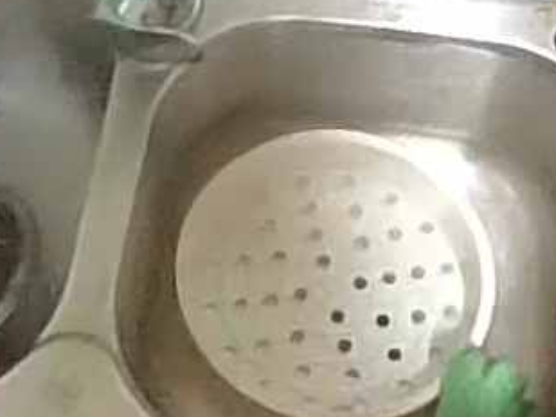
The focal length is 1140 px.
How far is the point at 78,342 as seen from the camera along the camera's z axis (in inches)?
26.67

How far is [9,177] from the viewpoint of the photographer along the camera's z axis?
933 mm

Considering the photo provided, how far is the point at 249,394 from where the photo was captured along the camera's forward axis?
2.610ft

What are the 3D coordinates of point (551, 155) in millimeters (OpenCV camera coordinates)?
(187, -36, 788)

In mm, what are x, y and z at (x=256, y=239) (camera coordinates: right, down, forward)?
(-16, 23, 854)

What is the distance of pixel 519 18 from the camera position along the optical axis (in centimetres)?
77.2

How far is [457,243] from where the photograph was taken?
2.815ft

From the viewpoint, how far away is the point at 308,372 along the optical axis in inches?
32.03

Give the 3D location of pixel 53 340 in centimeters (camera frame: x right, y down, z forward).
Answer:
(-13.4, 7.9, 67.7)

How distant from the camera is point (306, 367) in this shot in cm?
81.6

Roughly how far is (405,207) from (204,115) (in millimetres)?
183

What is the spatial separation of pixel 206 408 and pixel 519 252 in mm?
246

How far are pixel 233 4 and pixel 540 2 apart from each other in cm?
20.8

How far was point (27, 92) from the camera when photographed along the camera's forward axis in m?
0.922

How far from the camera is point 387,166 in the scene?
2.882ft

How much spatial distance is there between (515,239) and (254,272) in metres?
0.189

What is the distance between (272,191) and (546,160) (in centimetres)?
20.4

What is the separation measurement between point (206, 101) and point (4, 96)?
0.223 metres
